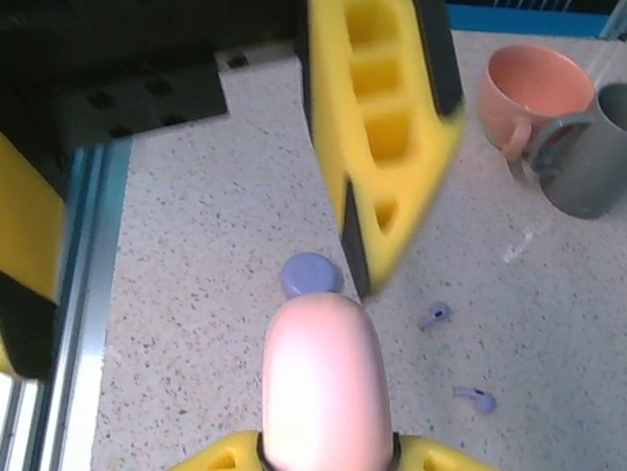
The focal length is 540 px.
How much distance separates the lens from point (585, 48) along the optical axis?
74.2 centimetres

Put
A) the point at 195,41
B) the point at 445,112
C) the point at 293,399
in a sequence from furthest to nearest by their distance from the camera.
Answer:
the point at 195,41 → the point at 445,112 → the point at 293,399

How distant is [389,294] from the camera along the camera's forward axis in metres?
0.47

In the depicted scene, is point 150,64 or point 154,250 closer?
point 150,64

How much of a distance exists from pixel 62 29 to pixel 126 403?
0.33 m

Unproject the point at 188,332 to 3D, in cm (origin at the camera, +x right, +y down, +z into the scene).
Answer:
(-10.1, 7.9, 43.3)

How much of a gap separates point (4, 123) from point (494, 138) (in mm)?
536

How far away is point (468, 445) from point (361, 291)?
34.7cm

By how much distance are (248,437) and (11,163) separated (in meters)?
0.08

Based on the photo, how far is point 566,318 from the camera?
1.574 feet

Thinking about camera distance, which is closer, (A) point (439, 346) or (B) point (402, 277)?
(A) point (439, 346)

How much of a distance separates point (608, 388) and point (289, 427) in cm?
46.1

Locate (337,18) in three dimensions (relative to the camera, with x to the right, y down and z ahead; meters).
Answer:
(0.005, -0.042, 0.106)

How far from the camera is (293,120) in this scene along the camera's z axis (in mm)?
592

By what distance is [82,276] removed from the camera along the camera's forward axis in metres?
0.46

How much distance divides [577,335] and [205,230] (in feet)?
1.16

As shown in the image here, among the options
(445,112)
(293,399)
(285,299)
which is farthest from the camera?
(285,299)

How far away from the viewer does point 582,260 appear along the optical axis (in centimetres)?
52.2

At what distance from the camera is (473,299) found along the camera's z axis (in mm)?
481

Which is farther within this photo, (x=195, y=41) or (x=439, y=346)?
(x=439, y=346)

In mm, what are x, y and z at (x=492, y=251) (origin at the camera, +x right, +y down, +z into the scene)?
(175, 16, 515)

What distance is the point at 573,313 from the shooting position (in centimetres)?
48.4

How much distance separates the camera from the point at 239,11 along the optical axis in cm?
13.7
